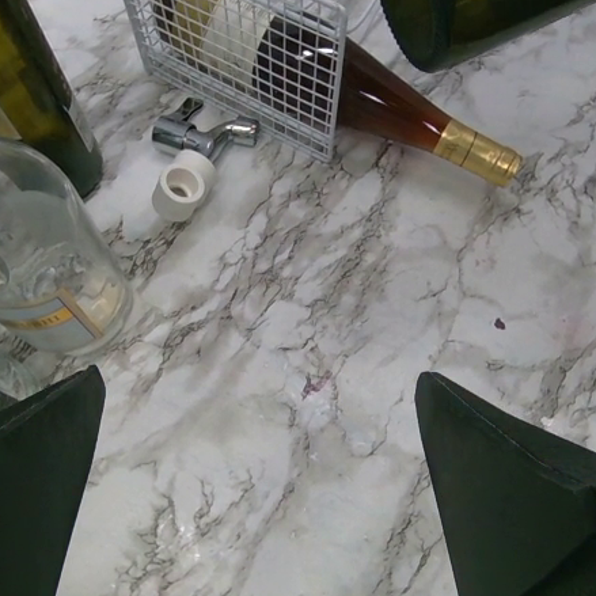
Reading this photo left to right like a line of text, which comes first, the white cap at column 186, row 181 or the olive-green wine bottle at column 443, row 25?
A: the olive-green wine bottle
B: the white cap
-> B
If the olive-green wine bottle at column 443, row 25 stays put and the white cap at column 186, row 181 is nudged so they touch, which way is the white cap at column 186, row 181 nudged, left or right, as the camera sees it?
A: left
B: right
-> B
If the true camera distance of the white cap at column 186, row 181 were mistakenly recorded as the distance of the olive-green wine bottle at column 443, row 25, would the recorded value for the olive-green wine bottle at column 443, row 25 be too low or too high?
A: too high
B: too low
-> A
